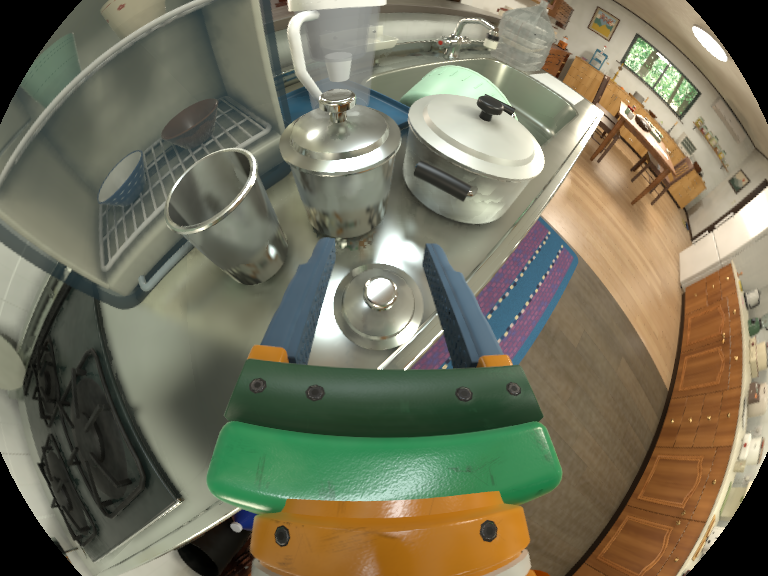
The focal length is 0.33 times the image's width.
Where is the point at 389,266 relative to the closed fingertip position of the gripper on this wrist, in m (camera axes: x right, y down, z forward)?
(0.009, 0.001, 0.112)

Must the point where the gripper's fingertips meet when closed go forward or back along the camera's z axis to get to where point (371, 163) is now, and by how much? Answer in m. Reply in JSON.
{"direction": "forward", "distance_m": 0.022}

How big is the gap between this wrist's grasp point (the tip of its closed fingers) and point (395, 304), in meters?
0.09

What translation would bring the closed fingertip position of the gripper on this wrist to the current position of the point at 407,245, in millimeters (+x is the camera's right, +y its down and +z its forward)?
(31, -27, 134)

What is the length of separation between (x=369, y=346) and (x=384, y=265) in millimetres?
90

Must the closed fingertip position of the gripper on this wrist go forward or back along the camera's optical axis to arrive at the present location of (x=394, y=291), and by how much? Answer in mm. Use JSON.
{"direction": "forward", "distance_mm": 58}

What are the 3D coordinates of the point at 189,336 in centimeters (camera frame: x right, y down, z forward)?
(-23.9, 5.9, 24.0)

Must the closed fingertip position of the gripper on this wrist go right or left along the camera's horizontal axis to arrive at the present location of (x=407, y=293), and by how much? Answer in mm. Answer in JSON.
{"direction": "right", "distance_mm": 27}

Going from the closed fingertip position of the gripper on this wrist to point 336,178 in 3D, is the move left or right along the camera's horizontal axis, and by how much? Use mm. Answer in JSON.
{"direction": "left", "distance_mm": 37}

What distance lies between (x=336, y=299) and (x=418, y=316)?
0.09 metres

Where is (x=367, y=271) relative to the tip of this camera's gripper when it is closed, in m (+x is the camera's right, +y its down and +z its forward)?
(-0.015, 0.007, 0.099)

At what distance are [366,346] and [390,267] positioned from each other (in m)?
0.09

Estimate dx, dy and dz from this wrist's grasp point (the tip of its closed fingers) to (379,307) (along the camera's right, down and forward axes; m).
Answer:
(-0.001, 0.041, 0.054)

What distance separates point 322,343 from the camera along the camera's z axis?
0.25 m

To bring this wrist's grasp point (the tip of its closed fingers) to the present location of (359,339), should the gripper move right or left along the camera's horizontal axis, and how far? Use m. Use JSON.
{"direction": "left", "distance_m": 0.022}

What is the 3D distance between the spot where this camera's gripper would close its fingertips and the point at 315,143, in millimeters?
111

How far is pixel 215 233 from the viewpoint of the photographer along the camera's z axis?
0.16m

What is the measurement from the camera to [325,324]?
261 mm

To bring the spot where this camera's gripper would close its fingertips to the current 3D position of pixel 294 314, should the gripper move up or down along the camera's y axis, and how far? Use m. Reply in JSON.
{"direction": "down", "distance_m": 0.035}

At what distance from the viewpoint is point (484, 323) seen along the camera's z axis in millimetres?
97
